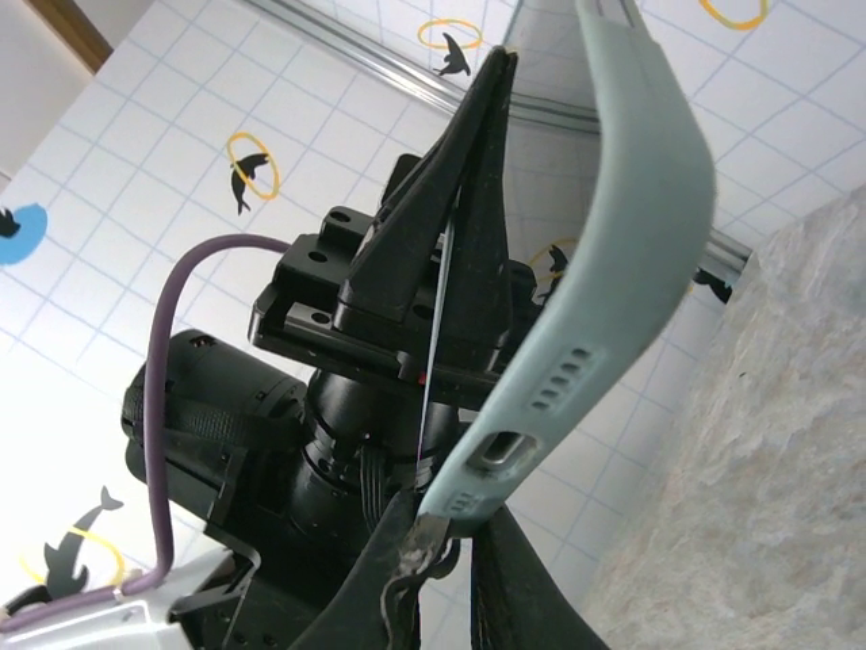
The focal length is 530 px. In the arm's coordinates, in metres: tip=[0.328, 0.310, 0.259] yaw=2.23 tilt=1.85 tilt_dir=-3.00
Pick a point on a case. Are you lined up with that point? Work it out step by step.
Case: pixel (616, 259)
Spot straight below the gripper: right of the image
Gap right in the image: about 0.037 m (measured parallel to the ground, though from here the point appears left of the landing spot)
Gap up in the image: about -0.052 m
Image right, in the arm's axes = (cos(yaw), sin(yaw)) = (cos(2.23), sin(2.23)) = (-0.612, 0.790)
Image up, in the arm's axes = (-sin(yaw), cos(yaw)) = (-0.790, -0.612)
Move = gap right * image right + gap up * image up = 0.037 * (-0.612, 0.790) + (-0.052) * (-0.790, -0.612) = (0.018, 0.061) m
Goal = tip + move = (0.328, 0.310) + (0.018, 0.061) = (0.346, 0.371) m
Distance to move = sqrt(0.018^2 + 0.061^2) = 0.064 m
Lined up (within 0.02 m)? 0.064 >= 0.02, so no
